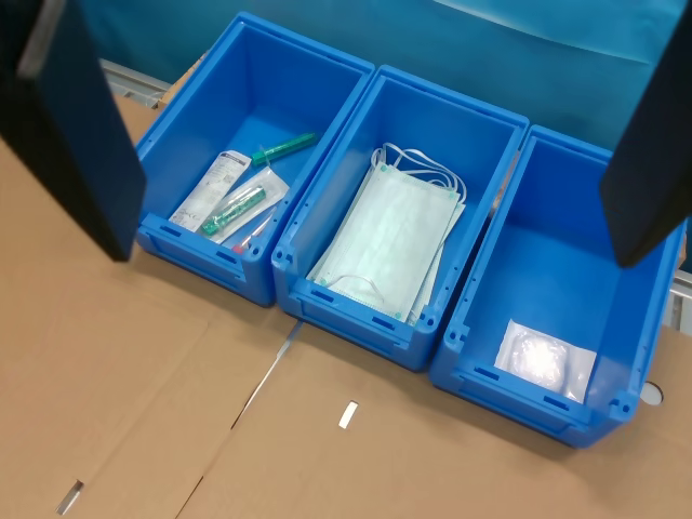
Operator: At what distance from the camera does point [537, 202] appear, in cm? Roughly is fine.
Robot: 68 centimeters
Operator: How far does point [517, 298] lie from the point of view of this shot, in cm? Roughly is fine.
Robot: 67 centimeters
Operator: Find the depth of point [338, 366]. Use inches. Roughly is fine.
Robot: 24 inches
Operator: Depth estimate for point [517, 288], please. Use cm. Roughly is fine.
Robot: 67 centimeters
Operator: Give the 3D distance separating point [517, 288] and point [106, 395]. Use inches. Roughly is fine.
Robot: 16 inches
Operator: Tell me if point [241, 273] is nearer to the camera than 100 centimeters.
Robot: Yes
